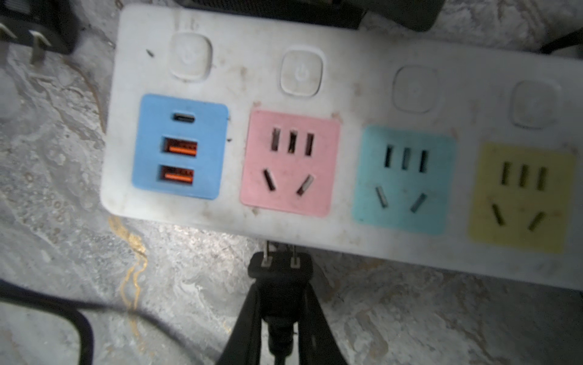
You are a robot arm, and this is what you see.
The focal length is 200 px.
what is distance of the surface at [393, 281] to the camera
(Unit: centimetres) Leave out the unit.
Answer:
11
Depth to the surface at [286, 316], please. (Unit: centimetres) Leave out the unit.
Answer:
8
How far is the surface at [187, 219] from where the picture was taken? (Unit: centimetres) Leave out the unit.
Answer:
8
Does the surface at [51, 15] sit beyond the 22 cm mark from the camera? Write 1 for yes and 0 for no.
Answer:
0
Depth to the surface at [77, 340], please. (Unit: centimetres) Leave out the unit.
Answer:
11
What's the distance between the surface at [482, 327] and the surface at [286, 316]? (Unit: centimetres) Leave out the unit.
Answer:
11
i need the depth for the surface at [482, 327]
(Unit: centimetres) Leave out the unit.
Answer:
11
